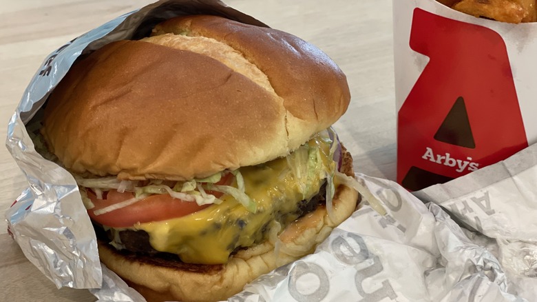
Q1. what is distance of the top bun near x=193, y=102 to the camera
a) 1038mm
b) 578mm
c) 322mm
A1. c

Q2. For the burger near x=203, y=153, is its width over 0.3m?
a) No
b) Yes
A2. a

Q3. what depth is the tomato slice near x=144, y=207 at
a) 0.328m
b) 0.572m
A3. a

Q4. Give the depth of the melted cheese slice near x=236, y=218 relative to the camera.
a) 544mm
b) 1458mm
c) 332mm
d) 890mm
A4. c

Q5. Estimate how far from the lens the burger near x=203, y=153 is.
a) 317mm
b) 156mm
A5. a

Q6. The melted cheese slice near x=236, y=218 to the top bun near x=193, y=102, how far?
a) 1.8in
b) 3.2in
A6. a

